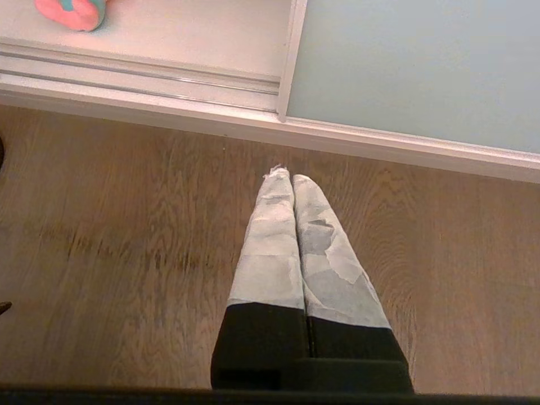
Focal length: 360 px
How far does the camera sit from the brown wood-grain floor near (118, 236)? 0.692 meters
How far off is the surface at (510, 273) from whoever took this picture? 0.737 meters
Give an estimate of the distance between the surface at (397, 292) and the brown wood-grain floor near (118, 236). 0.549 meters
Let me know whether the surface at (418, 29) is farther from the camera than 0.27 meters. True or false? True
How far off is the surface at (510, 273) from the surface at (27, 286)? 0.933 meters
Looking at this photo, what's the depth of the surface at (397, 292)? 0.705 meters
